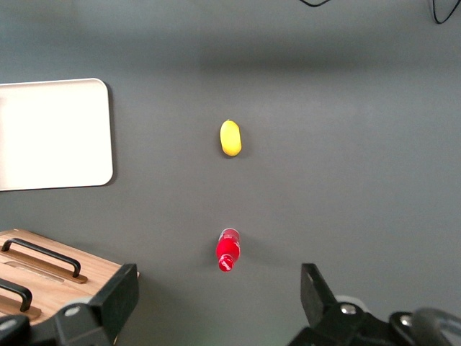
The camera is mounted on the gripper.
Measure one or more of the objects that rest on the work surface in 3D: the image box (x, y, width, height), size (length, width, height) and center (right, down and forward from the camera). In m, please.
red bottle: [216, 229, 24, 43]; [0.046, 0.041, 0.187]; [-0.004, 0.159, 0.601] m
yellow mango: [220, 120, 21, 36]; [0.087, 0.047, 0.042]; [0.000, -0.084, 0.673] m

